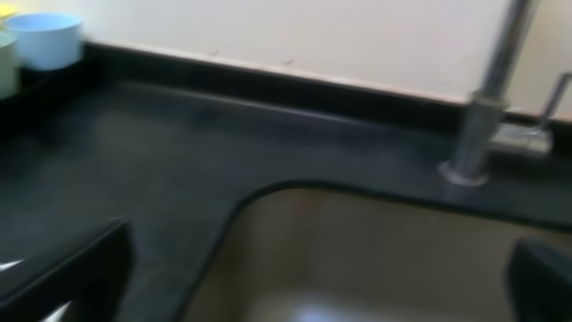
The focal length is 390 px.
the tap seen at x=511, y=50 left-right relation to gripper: Right.
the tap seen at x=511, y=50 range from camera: 364 mm.
